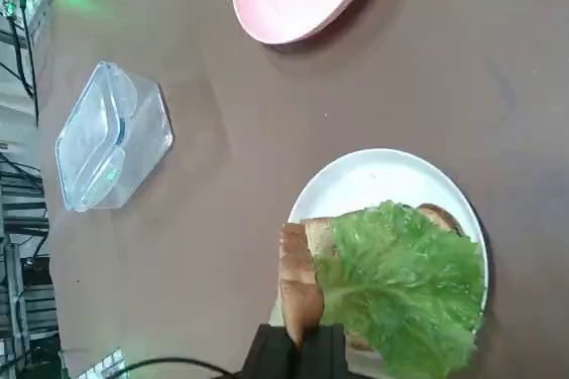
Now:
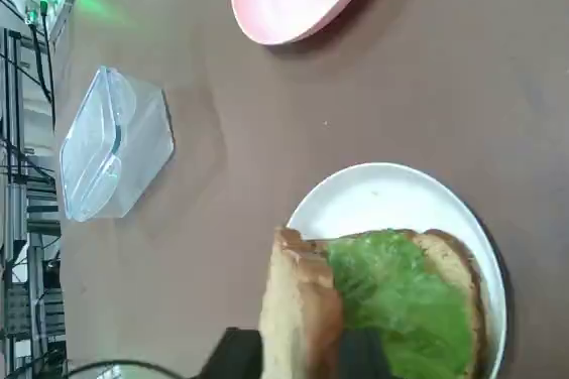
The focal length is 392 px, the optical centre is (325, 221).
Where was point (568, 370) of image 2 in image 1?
[538, 314]
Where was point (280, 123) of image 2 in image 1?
[282, 115]
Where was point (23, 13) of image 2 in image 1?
[1, 5]
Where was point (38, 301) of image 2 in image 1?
[18, 299]
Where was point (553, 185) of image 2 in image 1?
[525, 165]
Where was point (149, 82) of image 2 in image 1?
[144, 77]
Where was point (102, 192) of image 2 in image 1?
[103, 183]
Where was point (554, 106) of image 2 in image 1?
[525, 100]
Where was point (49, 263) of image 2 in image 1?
[28, 260]
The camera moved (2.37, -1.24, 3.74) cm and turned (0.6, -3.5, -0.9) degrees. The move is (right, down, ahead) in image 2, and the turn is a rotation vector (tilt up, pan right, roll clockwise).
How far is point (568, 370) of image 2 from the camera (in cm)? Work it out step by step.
In image 1: (538, 314)
Lens distortion: small
With the camera's turn undone = (538, 314) rotated by (-0.6, 3.5, 0.9) degrees = (569, 325)
Disparity in y = 325 - 370 = -45 px
Pixels from centre = 325 - 221 = 104 px
Depth = (focal length · move down - pixels from centre · move ahead) / disparity = (392 · (-1.24) - 104 · 3.74) / (-45) = (-486.08 - 388.96) / (-45) = -875.04 / (-45) = 19.4 cm
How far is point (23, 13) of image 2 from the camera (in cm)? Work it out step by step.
In image 1: (1, 5)
Lens distortion: small
With the camera's turn undone = (1, 5) rotated by (-0.6, 3.5, 0.9) degrees = (44, 15)
Disparity in x = 44 - 23 = 21 px
Pixels from centre = 44 - 325 = -281 px
Depth = (focal length · move right - pixels from centre · move ahead) / disparity = (392 · 2.37 - (-281) · 3.74) / 21 = (929.04 - (-1050.94)) / 21 = 1979.98 / 21 = 94.3 cm
